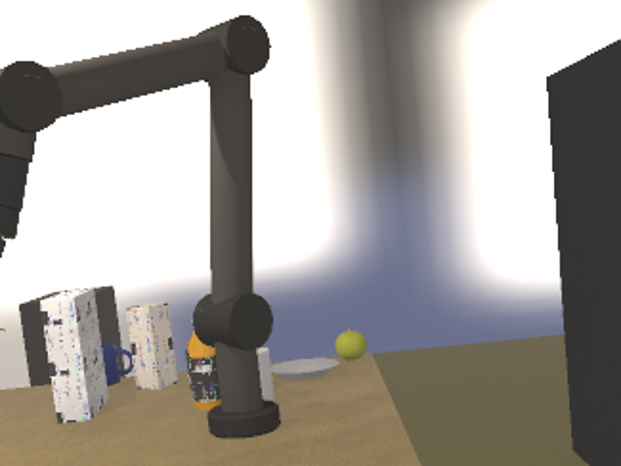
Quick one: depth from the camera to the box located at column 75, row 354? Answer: approximately 1.5 metres
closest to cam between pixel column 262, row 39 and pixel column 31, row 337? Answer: pixel column 262, row 39
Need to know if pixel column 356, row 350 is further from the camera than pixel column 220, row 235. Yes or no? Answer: yes
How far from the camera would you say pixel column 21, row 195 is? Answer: approximately 1.1 metres
